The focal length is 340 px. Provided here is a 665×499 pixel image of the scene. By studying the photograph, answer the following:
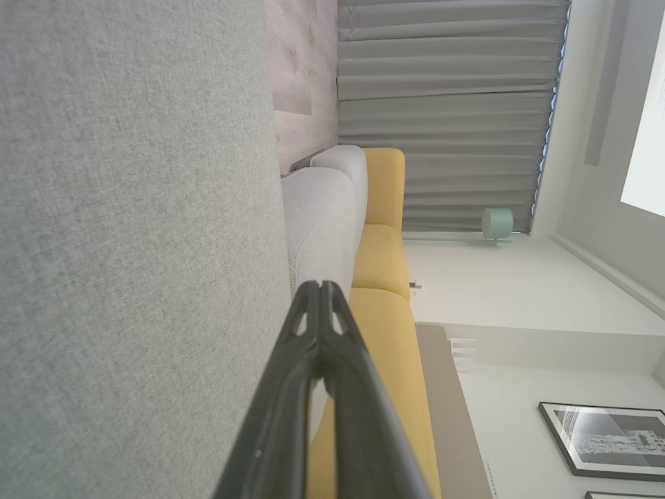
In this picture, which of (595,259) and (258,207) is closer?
(258,207)

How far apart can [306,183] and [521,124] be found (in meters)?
3.042

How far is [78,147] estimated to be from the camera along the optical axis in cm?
11.6

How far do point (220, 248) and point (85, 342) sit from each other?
0.105m

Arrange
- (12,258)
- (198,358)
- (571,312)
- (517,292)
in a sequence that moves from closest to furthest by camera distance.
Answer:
1. (12,258)
2. (198,358)
3. (571,312)
4. (517,292)

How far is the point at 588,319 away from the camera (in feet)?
6.706

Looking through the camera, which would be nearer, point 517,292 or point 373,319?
point 373,319

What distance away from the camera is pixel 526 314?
2125 millimetres

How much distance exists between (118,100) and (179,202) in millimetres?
54

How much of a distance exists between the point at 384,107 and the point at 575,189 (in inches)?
78.44

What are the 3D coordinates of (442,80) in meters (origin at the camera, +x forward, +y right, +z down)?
(3.281, 1.029, -1.595)

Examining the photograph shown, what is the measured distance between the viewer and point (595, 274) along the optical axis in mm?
2666

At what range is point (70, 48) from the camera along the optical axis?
11.2cm

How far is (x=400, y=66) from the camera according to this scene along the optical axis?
3.280m

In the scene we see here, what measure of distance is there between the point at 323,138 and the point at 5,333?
107.03 inches

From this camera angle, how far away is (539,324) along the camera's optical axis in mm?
2002

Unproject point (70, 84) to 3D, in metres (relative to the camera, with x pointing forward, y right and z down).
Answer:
(0.112, -0.091, -0.057)

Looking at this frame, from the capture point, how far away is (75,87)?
0.375 ft

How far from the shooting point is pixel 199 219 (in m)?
0.191

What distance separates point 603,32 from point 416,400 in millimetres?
3643

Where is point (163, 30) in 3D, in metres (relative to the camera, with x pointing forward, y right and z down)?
(0.162, -0.082, -0.107)

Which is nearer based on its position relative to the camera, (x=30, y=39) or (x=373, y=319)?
(x=30, y=39)

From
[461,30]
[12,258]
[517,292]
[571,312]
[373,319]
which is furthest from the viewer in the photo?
[461,30]
